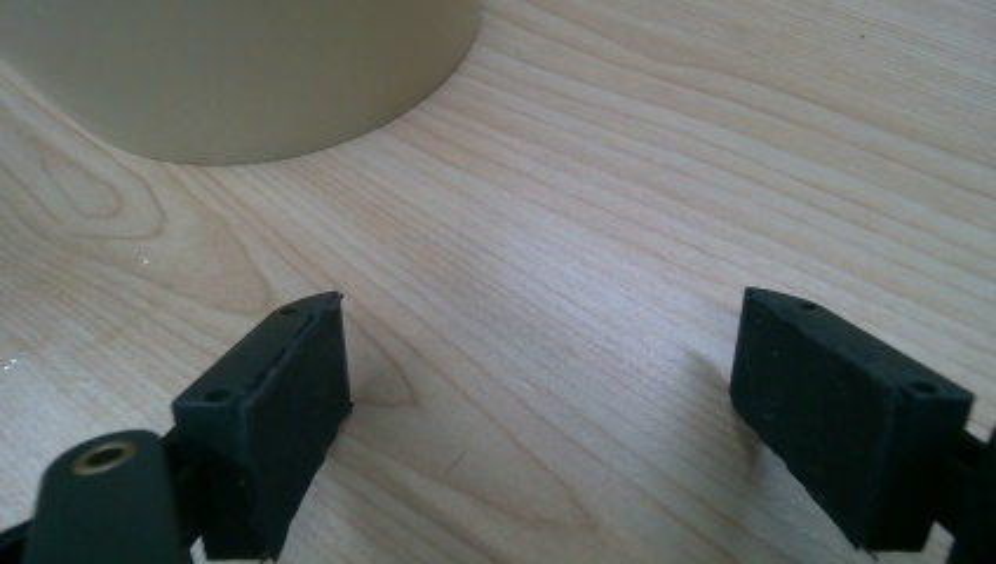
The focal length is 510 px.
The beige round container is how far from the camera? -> around 10.8 centimetres
